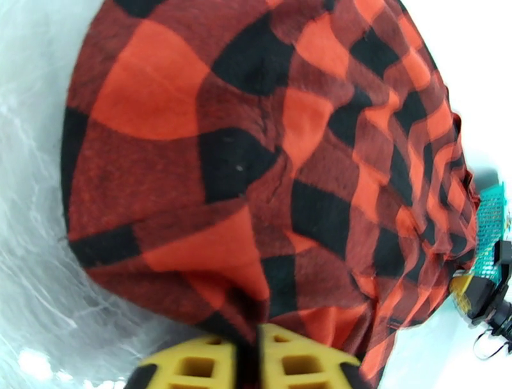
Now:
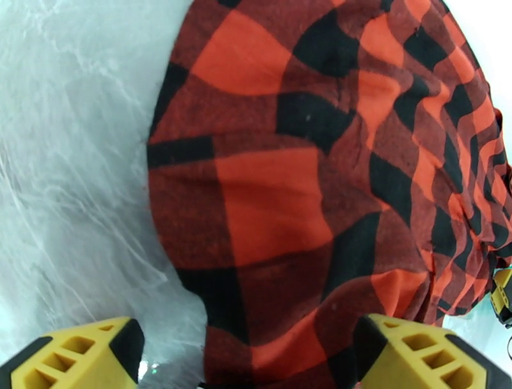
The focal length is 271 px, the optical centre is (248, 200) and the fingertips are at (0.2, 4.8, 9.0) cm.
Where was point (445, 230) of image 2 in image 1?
[391, 250]
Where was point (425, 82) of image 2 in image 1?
[368, 94]
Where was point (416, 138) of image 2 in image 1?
[357, 154]
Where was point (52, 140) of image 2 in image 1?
out of view
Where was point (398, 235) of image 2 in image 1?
[325, 274]
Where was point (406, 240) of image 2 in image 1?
[335, 277]
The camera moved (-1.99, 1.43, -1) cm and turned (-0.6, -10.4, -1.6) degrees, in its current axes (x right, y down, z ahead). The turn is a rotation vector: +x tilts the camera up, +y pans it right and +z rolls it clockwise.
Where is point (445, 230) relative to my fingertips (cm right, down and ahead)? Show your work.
Same point in image 1: (391, 250)
Lens distortion: small
With the camera's turn undone = (391, 250) rotated by (0.6, 10.4, 1.6) degrees = (459, 258)
Disparity in y = 258 - 230 = 28 px
Pixels from centre = 258 - 200 = 58 px
Depth = (focal length * move down - pixels from centre * move ahead) / disparity = (271 * 1.43 - 58 * (-1)) / 28 = (387.53 - (-58)) / 28 = 445.53 / 28 = 15.9 cm
Right of the camera: about 14.8 cm
Down from the camera: about 2.3 cm
From the fingertips = (right, down, depth) - fingertips = (14.8, 2.3, 15.9) - (0.2, 4.8, 9.0) = (14.6, -2.5, 6.9) cm
Between the fingers? no
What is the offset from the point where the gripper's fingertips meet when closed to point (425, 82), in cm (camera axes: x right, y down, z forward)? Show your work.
Same point in image 1: (368, 94)
Lens distortion: too large to triangulate
Estimated depth: about 14.7 cm
Right of the camera: about 12.8 cm
Down from the camera: about -8.5 cm
From the fingertips = (right, down, depth) - fingertips = (12.8, -8.5, 14.7) - (0.2, 4.8, 9.0) = (12.6, -13.3, 5.7) cm
Between the fingers? no
